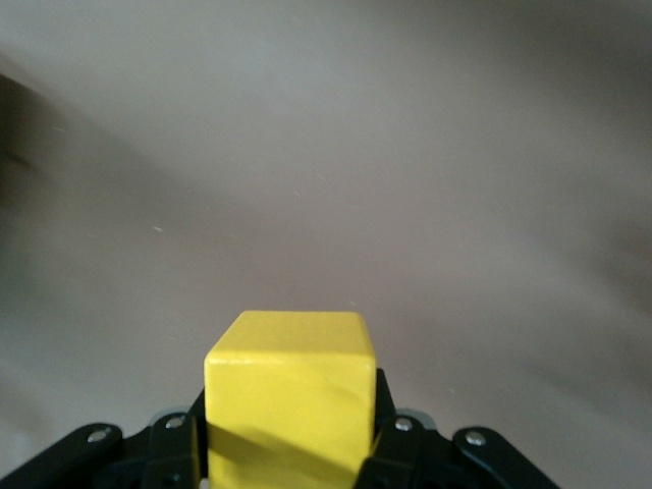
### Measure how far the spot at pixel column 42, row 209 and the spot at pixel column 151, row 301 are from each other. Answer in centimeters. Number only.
20.2

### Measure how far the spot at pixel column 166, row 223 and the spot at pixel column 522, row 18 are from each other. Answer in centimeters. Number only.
45.7

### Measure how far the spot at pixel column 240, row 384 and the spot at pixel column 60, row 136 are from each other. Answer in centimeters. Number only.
54.8

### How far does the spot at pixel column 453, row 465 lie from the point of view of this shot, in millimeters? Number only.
105

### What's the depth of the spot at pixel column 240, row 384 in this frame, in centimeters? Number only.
11.6

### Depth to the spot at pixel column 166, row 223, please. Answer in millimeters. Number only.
502

